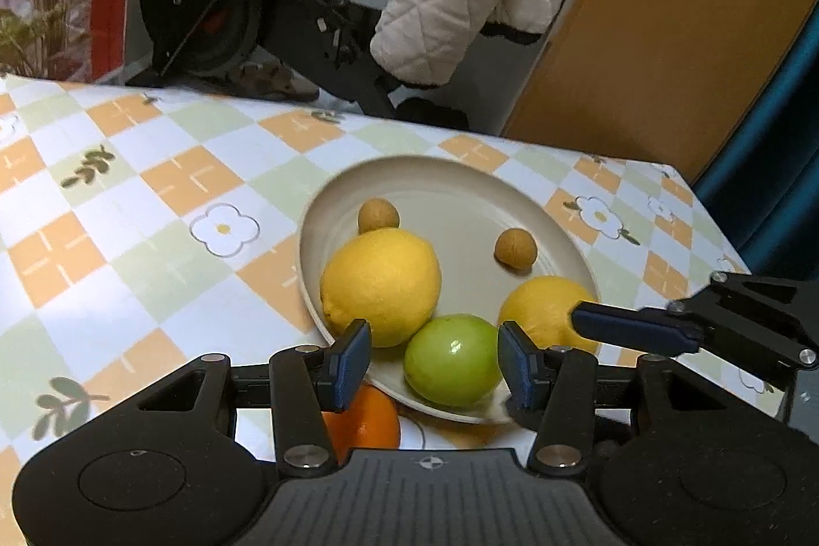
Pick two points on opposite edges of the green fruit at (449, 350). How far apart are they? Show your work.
True size ≈ 4.3 cm
Endpoints: (447, 315), (454, 406)
Size in the image = √((454 - 447)² + (406 - 315)²) = 91 px
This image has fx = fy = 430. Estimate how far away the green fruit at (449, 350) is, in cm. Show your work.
Depth = focal length · true size / size in the image = 430 · 4.3 / 91 = 20.3 cm
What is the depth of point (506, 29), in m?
0.703
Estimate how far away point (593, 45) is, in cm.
52.1
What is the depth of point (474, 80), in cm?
119.4
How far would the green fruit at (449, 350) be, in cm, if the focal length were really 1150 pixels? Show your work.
Depth = focal length · true size / size in the image = 1150 · 4.3 / 91 = 54.3 cm
